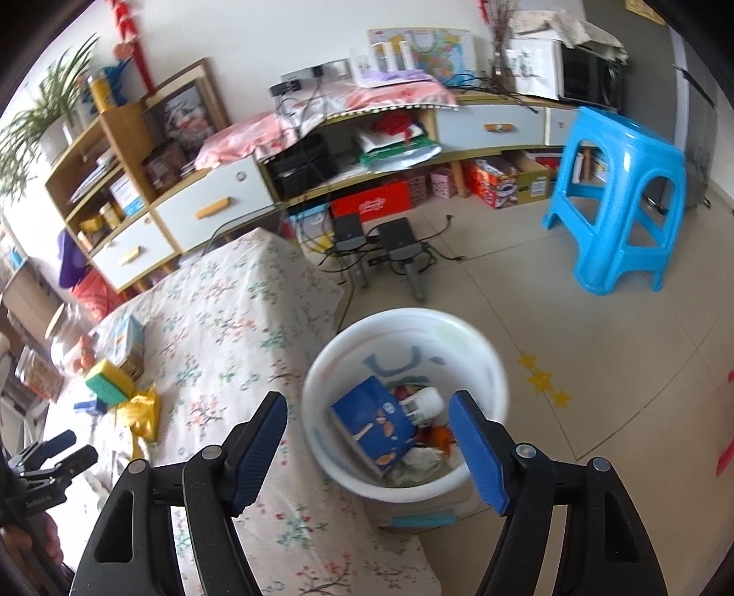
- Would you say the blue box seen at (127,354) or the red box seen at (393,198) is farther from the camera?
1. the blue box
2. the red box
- 2
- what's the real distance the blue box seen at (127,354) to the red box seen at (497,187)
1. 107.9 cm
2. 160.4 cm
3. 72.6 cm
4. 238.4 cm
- 1
